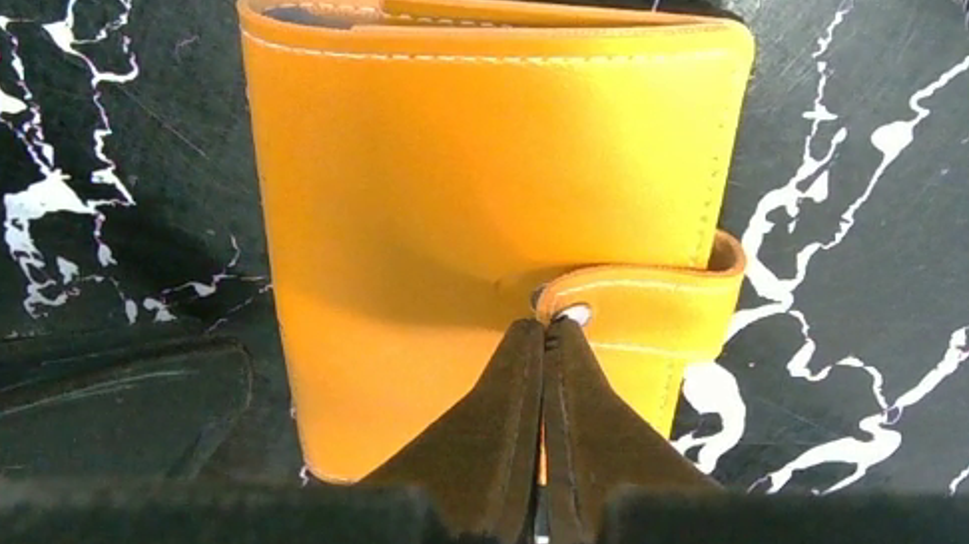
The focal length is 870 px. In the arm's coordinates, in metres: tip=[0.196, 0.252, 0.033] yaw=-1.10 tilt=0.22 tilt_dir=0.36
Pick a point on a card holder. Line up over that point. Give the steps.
Card holder: at (497, 134)
Where the gripper would land: (539, 258)
Offset right in the image ≈ -0.007 m
Offset up in the image ≈ 0.037 m
Image right, in the arm's axes = (cos(yaw), sin(yaw)) = (cos(-1.10), sin(-1.10)) = (0.454, -0.891)
Image up, in the arm's axes = (-sin(yaw), cos(yaw)) = (0.891, 0.454)
Move = offset right * image right + offset up * image up = -0.007 * (0.454, -0.891) + 0.037 * (0.891, 0.454) = (0.030, 0.023) m
Goal = tip + move = (0.196, 0.252) + (0.030, 0.023) = (0.226, 0.275) m
Distance to move = sqrt(0.030^2 + 0.023^2) = 0.038 m
Lined up already (within 0.02 m)? 0.038 >= 0.02, so no
